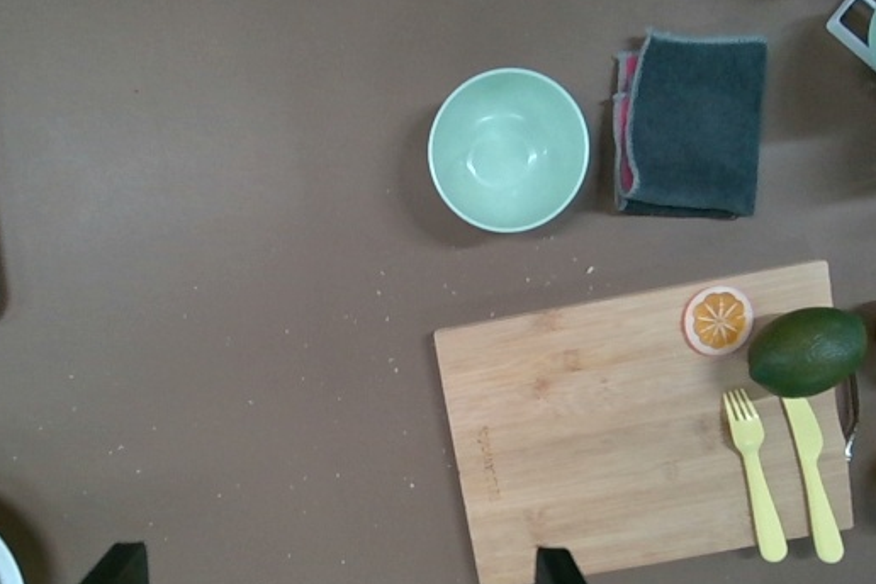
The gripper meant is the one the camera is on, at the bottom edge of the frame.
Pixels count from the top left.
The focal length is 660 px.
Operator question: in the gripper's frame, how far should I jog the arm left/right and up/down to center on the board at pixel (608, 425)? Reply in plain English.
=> Move the gripper 202mm right and 73mm down.
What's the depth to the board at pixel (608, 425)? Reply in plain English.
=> Looks like 562mm.
